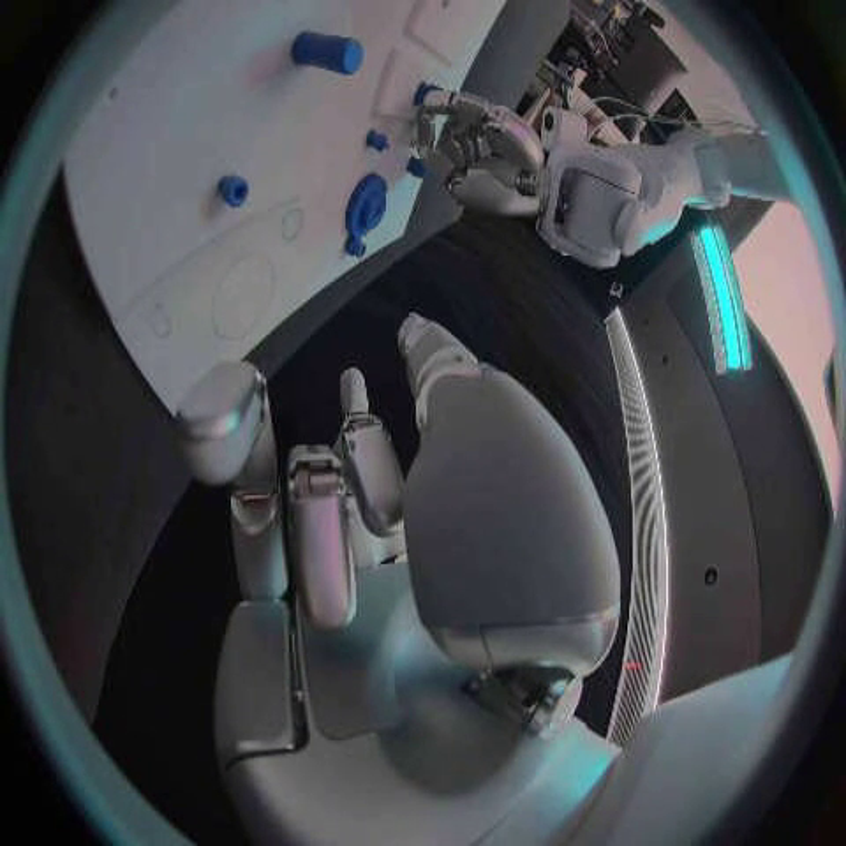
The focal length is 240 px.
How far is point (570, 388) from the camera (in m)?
1.187
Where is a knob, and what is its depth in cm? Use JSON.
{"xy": [367, 201], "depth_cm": 20.2}
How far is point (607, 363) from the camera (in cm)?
170.9
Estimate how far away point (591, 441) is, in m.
1.092
